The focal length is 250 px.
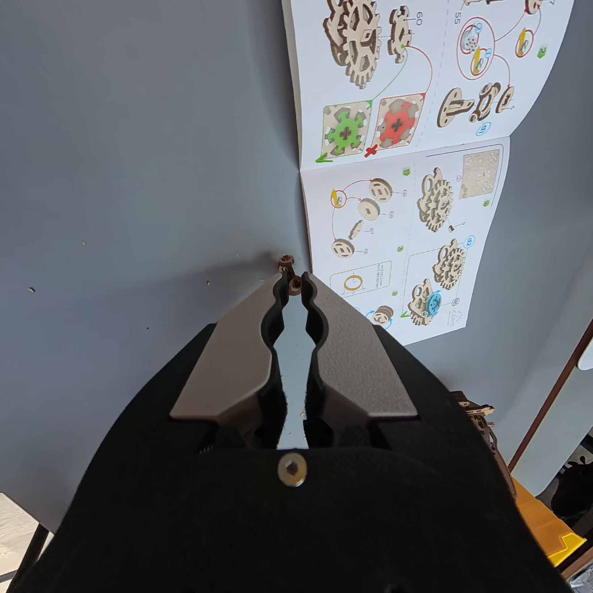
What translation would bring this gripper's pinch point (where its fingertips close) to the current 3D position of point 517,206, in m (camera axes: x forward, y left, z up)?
(0.035, -0.168, 0.055)

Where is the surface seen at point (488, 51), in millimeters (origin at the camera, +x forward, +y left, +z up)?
(121, -94, 119)

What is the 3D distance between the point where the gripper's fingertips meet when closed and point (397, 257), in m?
0.080

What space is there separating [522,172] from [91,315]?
0.298m

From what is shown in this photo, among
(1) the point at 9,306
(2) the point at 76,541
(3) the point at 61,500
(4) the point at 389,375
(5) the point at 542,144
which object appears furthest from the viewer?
(3) the point at 61,500

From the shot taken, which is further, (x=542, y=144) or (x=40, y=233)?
(x=542, y=144)

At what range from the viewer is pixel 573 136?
17.3 centimetres

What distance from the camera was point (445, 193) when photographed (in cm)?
16.4

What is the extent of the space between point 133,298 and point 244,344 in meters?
0.100

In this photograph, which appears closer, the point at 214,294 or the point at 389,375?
the point at 389,375

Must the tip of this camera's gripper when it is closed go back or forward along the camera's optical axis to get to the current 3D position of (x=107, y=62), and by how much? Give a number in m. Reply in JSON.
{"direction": "back", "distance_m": 0.051}

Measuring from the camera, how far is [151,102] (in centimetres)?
11.1

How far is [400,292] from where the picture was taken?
0.195 m

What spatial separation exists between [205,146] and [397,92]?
9.7cm

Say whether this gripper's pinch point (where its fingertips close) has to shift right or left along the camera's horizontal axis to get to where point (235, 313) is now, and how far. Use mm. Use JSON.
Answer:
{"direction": "left", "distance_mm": 23}

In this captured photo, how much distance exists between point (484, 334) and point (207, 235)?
0.270m

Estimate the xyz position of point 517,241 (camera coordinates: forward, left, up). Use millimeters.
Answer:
(204, -181, 45)

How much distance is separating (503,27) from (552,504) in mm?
3166

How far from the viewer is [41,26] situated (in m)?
0.094

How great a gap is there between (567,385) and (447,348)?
260mm

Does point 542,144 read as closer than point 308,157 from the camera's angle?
No

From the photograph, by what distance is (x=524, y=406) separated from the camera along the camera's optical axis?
0.342 m

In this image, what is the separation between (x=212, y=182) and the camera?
131mm

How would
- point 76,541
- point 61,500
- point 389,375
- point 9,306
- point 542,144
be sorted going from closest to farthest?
point 76,541
point 389,375
point 9,306
point 542,144
point 61,500

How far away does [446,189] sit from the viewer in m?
0.162

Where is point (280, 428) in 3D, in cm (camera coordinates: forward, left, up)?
(22.7, 1.5, -12.1)

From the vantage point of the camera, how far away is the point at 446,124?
5.46 inches
